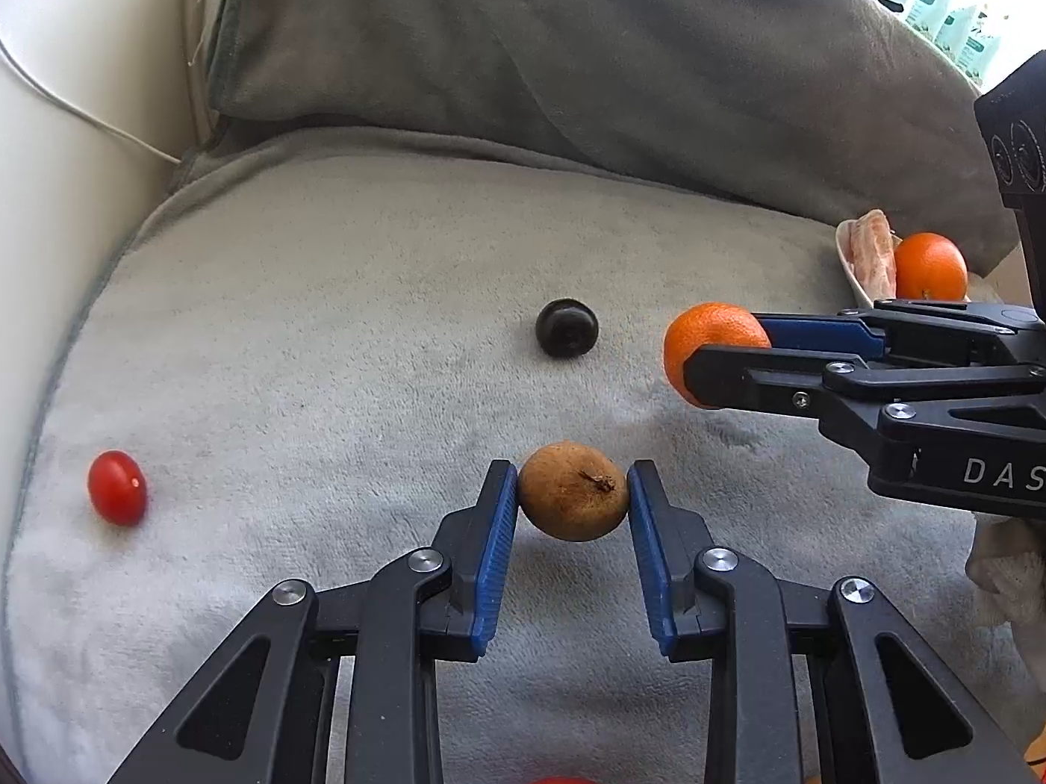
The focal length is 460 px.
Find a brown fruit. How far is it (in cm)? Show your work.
Location: (573, 490)
Edges: (561, 540), (585, 445)
Size in pixels = √((585 - 561)² + (540 - 445)²) = 98 px
Real size ≈ 2.5 cm
Depth = focal length × real size / size in pixels = 460 × 2.5 / 98 = 11.7 cm
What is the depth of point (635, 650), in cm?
11.3
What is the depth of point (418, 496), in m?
0.133
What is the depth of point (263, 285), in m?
0.168
